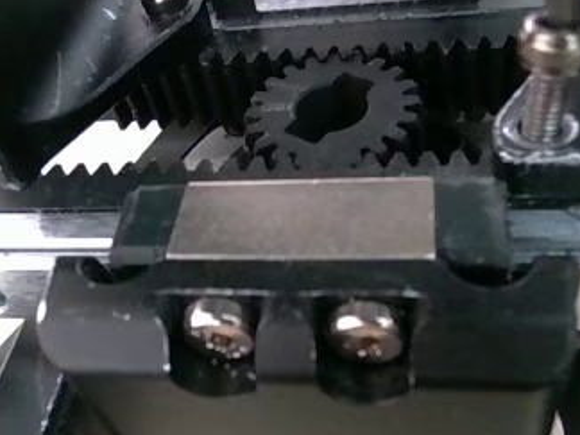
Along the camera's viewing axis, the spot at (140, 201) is 6.7 cm out.
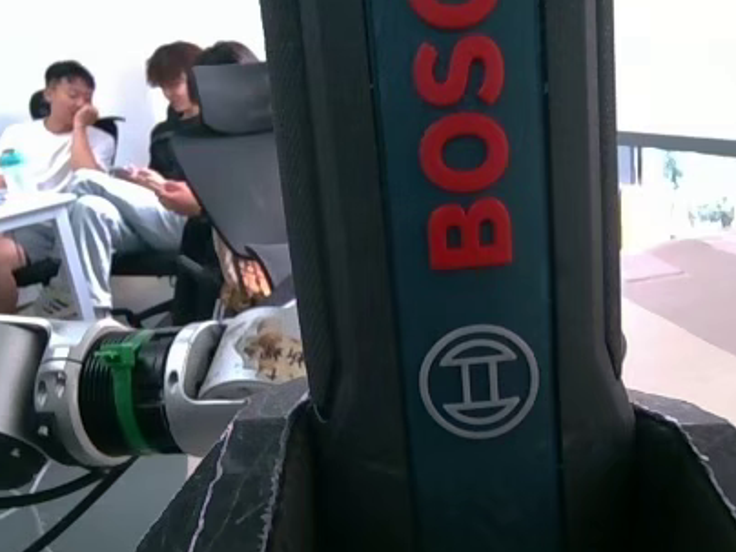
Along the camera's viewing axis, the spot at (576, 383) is 7.0 cm out.
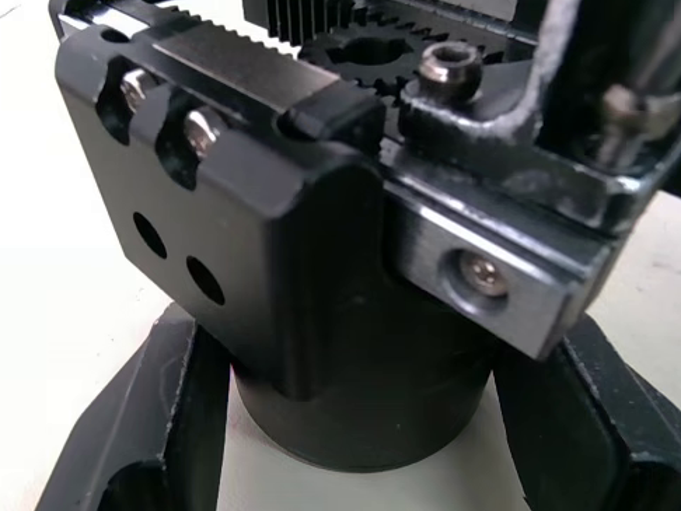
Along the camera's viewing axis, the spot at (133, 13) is 6.4 cm out.
